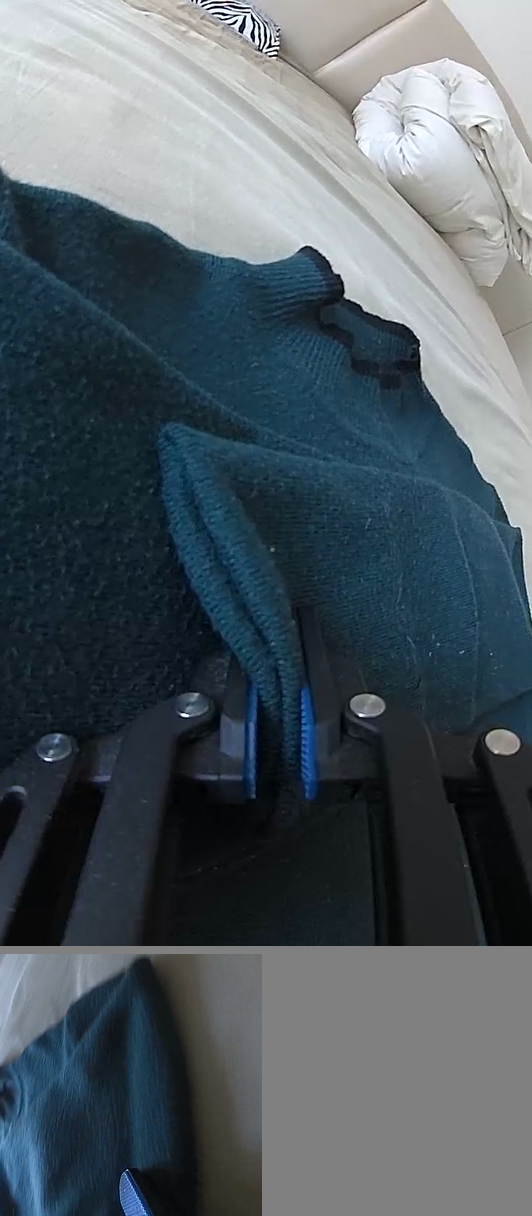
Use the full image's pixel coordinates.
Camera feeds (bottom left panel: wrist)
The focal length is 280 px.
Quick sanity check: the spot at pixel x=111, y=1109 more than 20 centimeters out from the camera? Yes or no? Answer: no
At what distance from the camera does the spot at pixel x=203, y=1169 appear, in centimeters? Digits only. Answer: 12.5
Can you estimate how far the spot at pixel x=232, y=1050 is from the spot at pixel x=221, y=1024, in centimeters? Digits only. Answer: 1.4
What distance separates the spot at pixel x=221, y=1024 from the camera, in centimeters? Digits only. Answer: 12.6
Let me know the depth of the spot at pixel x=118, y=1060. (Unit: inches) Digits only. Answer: 6.6
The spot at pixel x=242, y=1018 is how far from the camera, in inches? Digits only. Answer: 4.6
